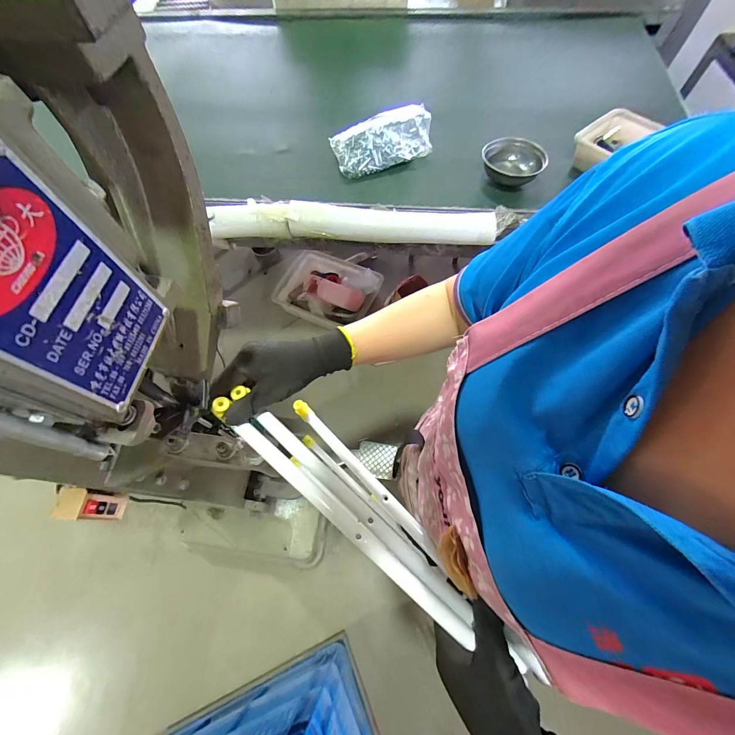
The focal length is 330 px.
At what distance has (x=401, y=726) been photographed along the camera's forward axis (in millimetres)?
1070

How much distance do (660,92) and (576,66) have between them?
374 millimetres

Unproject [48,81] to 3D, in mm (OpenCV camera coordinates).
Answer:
(-146, -130, 153)

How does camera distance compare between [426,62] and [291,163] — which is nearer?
[291,163]

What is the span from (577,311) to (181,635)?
166.9 cm

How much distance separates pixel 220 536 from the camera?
1236mm

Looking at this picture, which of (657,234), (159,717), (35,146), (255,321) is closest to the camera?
(35,146)

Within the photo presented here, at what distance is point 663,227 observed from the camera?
179mm

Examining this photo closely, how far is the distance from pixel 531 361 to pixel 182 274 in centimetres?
24.7

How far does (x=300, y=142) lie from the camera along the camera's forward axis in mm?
992

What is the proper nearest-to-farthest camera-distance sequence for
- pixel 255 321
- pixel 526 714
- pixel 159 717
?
1. pixel 526 714
2. pixel 159 717
3. pixel 255 321

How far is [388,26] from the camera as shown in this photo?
142.8 centimetres

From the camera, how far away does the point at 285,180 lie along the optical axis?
3.250ft

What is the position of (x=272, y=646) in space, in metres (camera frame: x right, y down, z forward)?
(-0.335, 0.980, 1.177)

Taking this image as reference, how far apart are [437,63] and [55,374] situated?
1.561 m

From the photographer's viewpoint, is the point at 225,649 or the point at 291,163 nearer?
the point at 291,163

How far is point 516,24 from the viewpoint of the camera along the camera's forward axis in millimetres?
1215

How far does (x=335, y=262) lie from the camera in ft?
6.234

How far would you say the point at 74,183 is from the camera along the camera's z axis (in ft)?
0.500

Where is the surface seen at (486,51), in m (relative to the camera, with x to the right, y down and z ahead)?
(0.414, -1.100, 1.167)

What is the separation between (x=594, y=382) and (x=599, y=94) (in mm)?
1787

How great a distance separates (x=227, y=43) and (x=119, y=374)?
1825mm

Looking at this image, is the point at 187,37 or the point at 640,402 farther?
the point at 187,37
